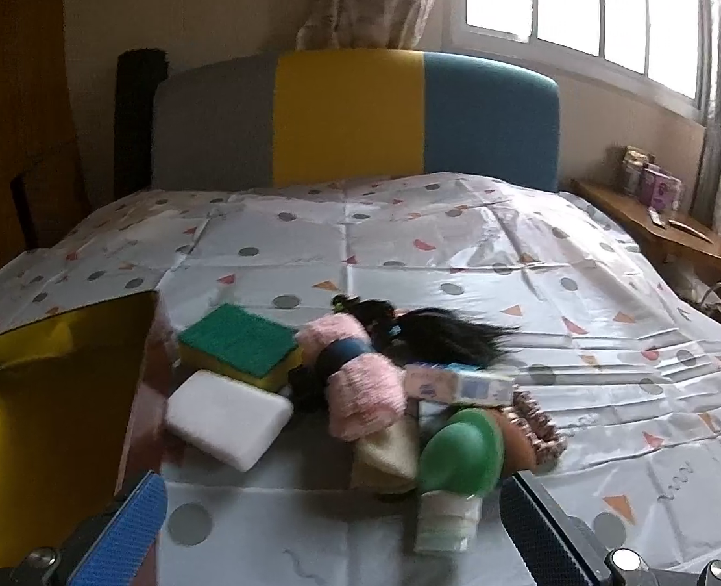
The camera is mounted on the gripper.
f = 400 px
The range from the camera to the beige cloth at (388, 451) is 23.8 cm.
Seen from the camera, the white bottle at (459, 460) lies at a depth of 20.7 cm.
The distance from the camera to the white sponge block at (229, 418) is 25.3 cm.
